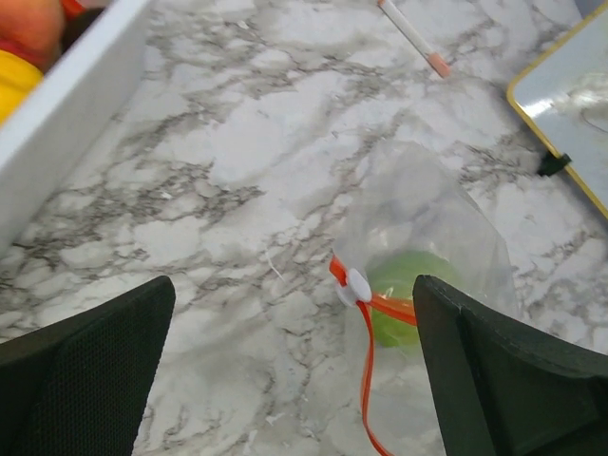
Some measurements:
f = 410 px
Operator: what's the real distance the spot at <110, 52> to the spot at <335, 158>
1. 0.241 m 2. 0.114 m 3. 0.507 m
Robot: 1.
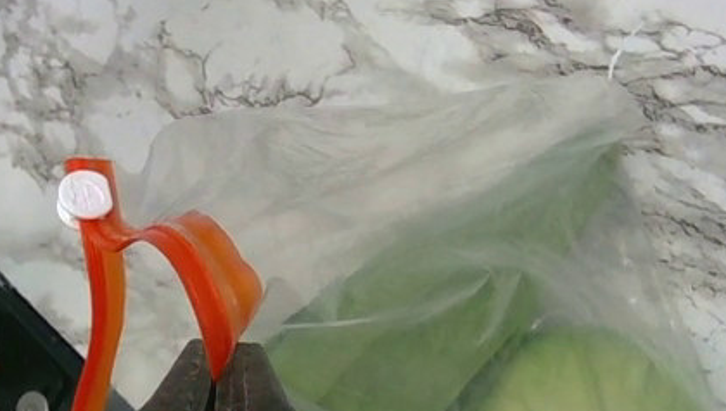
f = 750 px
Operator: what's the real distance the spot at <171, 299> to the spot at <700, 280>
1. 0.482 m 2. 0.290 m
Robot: 2.
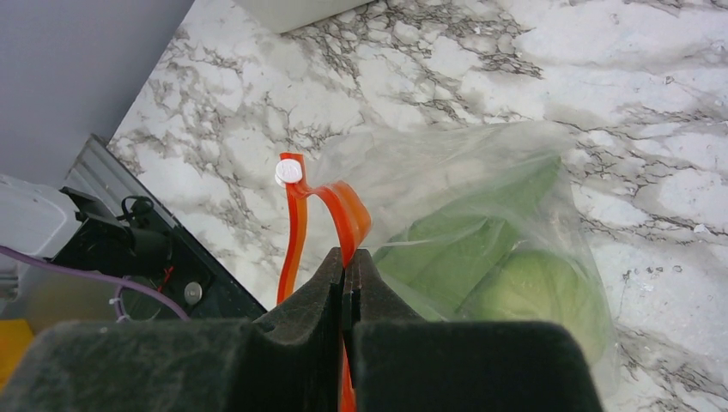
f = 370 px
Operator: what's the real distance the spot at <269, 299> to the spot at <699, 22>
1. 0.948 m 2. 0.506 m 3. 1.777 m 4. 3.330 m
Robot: 2.
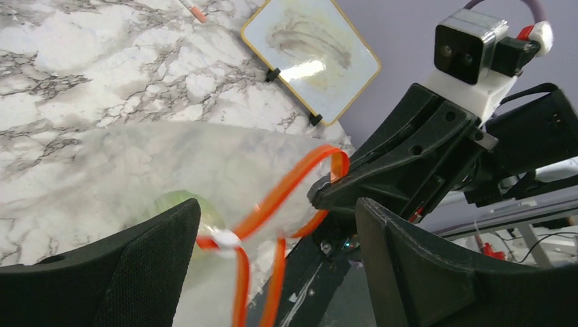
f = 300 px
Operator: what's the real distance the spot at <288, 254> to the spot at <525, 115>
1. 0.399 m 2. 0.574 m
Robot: 1.
